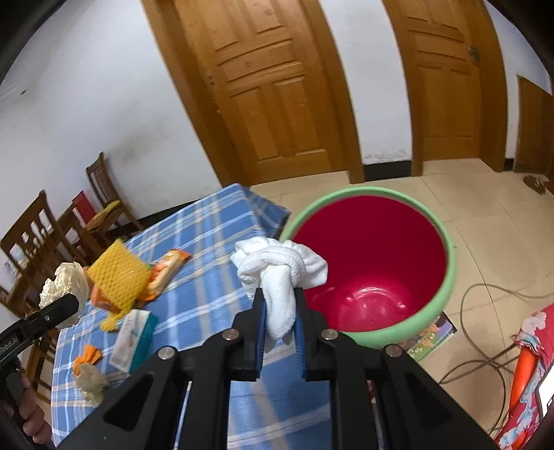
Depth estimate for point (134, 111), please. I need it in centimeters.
Estimated at 107cm.
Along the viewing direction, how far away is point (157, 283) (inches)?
Roughly 10in from the viewpoint.
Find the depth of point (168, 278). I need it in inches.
It's about 11in away.
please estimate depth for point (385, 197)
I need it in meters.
I'd say 0.30m.
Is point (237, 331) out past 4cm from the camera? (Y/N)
Y
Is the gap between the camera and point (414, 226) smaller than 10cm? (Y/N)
N
